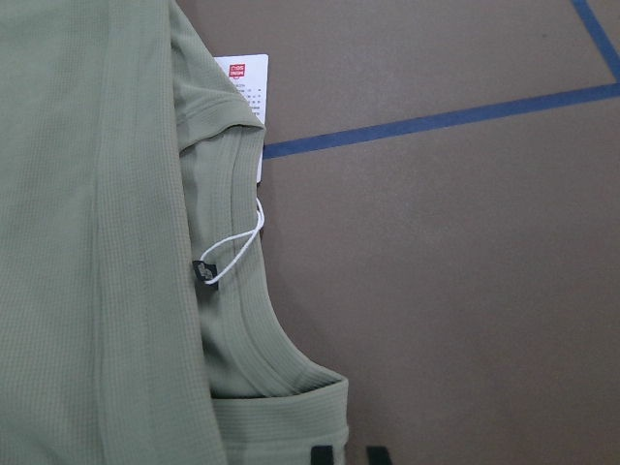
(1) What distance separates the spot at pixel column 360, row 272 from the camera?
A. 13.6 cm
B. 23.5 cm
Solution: B
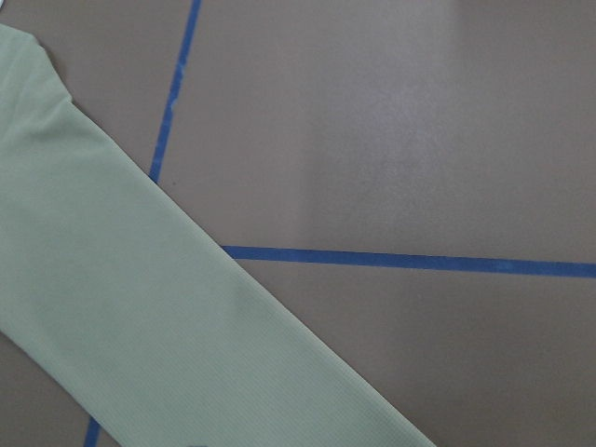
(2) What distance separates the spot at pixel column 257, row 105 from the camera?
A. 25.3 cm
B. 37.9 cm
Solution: B
